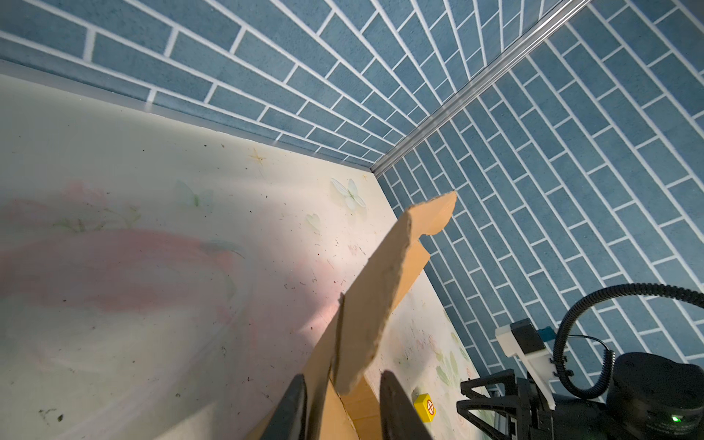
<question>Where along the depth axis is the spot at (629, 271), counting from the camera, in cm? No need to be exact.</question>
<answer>55 centimetres.</answer>
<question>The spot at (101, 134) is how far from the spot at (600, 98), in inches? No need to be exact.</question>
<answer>35 inches.</answer>
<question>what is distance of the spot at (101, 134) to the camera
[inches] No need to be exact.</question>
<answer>10 inches.</answer>
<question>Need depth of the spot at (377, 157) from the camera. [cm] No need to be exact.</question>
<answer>81 centimetres.</answer>
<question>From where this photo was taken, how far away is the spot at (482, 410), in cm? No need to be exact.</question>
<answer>33 centimetres.</answer>
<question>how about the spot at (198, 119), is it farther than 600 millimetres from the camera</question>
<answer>No.</answer>
